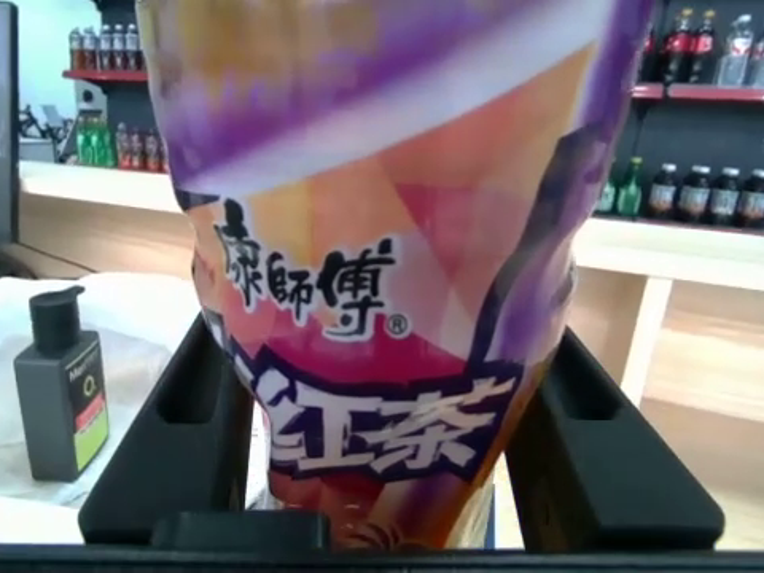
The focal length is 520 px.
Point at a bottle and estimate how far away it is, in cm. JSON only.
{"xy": [59, 365], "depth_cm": 35.8}
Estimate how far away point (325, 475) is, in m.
0.081
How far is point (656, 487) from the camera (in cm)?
6.9
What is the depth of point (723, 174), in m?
1.603
